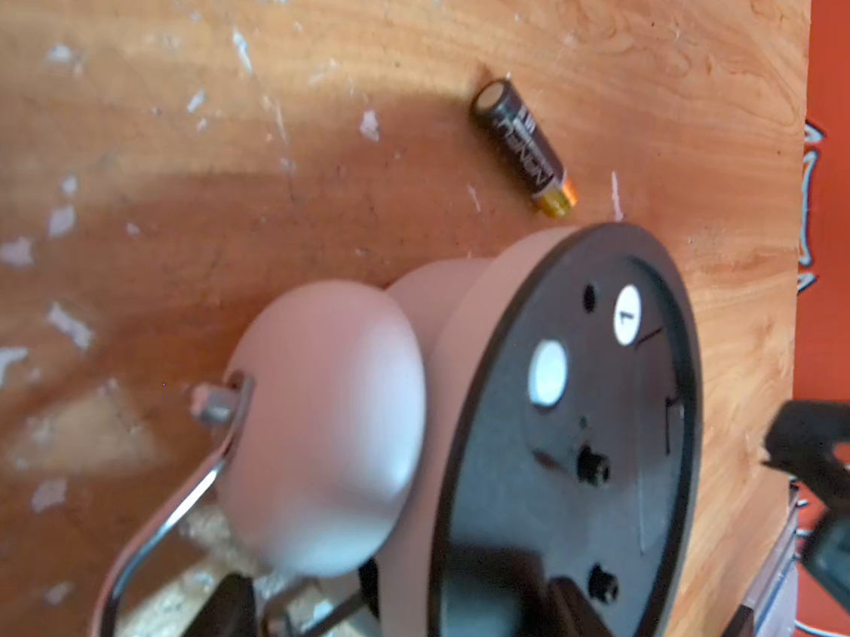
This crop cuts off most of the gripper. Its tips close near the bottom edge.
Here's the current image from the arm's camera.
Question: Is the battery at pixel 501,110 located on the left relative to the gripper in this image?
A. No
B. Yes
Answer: A

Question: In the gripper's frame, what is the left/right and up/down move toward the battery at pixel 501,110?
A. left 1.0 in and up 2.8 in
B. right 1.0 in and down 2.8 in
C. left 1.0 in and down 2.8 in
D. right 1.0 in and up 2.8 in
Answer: D

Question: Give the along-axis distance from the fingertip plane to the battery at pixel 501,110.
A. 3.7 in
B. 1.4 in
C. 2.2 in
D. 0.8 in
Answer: A

